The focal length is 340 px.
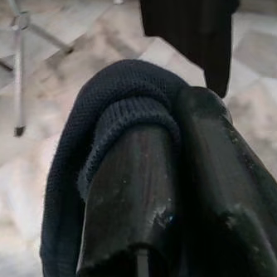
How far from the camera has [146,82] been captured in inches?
3.21

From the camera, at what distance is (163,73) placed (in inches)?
3.52

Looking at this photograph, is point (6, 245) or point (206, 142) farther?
point (6, 245)

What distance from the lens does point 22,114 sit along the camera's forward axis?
1.073 metres

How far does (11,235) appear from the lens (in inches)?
35.78

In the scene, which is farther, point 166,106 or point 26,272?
point 26,272

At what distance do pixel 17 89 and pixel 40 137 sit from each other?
172mm

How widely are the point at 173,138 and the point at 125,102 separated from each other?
0.045ft

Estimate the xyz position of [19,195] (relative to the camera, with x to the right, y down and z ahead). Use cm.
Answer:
(-34.4, 16.7, 96.9)

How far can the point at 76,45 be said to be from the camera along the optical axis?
133.9 cm

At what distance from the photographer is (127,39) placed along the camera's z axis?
1348mm

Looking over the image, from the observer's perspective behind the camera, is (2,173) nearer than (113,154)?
No

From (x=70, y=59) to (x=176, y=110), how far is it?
1.274 meters

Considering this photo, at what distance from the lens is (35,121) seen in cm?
112.1

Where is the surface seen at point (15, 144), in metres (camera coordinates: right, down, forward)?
(-0.397, 0.021, 1.070)

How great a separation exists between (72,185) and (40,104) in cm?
112.9

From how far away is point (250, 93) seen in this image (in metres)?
1.169
